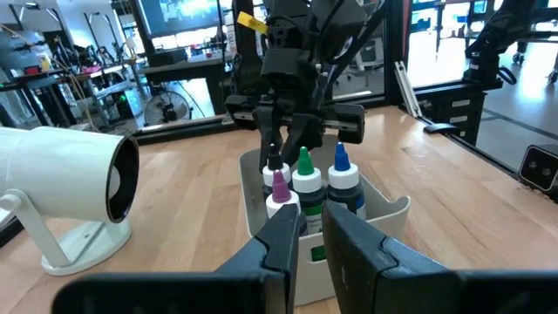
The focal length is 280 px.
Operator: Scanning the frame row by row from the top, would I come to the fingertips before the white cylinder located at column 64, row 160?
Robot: No.
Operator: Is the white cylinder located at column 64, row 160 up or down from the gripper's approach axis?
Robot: You'd move down.
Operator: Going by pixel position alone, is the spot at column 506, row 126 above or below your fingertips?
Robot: In the image, the spot at column 506, row 126 is above the fingertips.
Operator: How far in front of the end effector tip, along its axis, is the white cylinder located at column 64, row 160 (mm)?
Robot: That'd be 179 millimeters.
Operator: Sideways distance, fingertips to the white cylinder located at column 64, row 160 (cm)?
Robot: 23.8 centimeters left.
